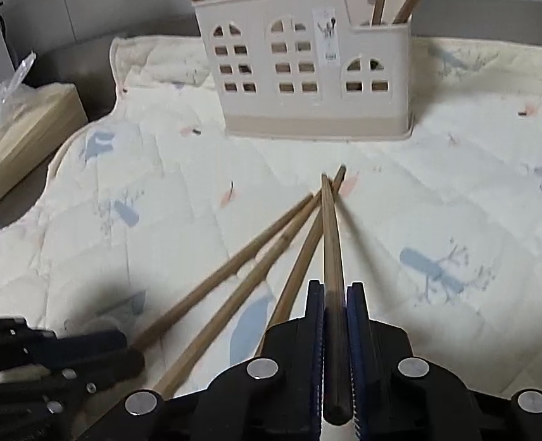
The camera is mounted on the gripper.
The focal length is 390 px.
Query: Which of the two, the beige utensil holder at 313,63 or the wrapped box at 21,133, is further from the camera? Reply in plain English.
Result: Of the beige utensil holder at 313,63 and the wrapped box at 21,133, the more remote from the camera is the wrapped box.
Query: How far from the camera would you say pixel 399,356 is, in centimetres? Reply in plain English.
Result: In this image, the depth of pixel 399,356 is roughly 8.3 cm.
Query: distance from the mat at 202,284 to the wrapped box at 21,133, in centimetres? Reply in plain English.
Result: A string stretched from the mat at 202,284 to the wrapped box at 21,133 would measure 40.5 cm.
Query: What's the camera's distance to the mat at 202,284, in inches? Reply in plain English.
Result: The camera sees the mat at 202,284 at a depth of 9.7 in.
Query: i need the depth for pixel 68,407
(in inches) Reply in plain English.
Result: In camera coordinates, pixel 68,407 has a depth of 5.8 in.
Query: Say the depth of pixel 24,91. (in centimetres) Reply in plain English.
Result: Pixel 24,91 has a depth from the camera of 48.7 cm.
